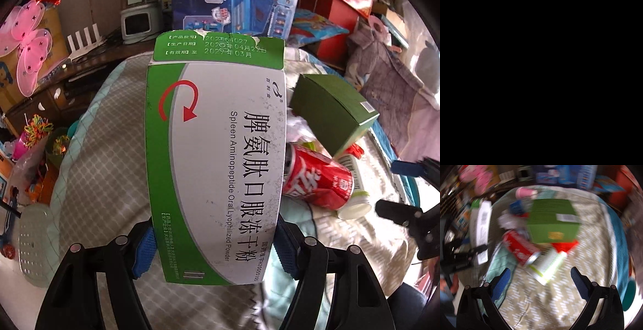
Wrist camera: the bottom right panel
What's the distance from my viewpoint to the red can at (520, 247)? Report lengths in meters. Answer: 0.163 meters
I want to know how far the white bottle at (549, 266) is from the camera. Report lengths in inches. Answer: 5.9 inches
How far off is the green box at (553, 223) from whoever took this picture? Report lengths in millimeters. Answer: 120 millimeters
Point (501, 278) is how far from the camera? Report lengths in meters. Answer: 0.082 meters
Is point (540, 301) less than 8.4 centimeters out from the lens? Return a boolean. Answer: false
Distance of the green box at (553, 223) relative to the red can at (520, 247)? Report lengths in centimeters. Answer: 8.6 centimeters
